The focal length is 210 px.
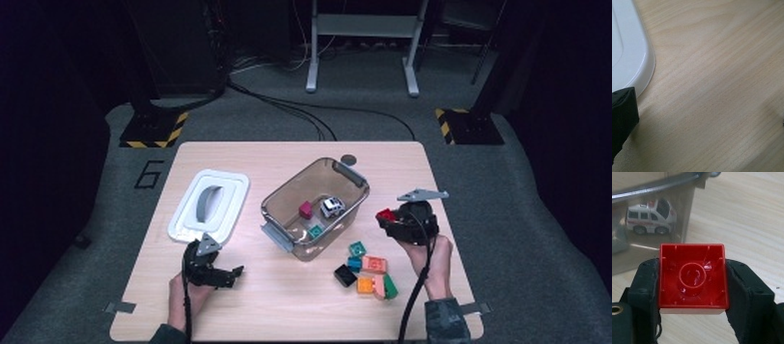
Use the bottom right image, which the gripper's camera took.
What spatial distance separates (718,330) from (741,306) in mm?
150

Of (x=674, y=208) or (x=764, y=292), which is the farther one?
(x=674, y=208)

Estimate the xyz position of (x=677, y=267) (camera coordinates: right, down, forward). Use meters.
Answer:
(-0.011, 0.005, 0.110)

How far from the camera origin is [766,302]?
0.075 m

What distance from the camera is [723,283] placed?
3.80 inches

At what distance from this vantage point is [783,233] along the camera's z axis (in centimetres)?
28.9

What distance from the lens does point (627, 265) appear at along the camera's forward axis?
23.9 centimetres

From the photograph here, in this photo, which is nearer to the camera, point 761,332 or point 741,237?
point 761,332

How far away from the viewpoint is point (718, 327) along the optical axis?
22.2 centimetres

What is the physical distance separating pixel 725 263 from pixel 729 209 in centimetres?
21.9

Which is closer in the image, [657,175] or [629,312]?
[629,312]

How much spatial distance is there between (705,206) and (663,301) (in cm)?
23.4

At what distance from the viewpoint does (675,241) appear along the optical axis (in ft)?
0.752

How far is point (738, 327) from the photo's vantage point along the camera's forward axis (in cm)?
8.3

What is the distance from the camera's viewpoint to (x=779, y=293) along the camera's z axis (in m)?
0.246

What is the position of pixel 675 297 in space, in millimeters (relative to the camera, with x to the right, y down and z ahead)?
(-11, 18, 97)

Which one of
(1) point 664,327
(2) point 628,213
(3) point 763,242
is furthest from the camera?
(3) point 763,242

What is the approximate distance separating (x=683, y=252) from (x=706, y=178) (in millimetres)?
69

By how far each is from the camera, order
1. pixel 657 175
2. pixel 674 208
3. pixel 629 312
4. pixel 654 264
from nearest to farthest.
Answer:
pixel 629 312 < pixel 654 264 < pixel 674 208 < pixel 657 175

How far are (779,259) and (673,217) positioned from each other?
149mm

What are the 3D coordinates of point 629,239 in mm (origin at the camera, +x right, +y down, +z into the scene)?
(-64, -18, 191)

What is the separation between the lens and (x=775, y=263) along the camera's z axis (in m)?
0.265

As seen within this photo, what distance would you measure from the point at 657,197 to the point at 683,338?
14.4 cm
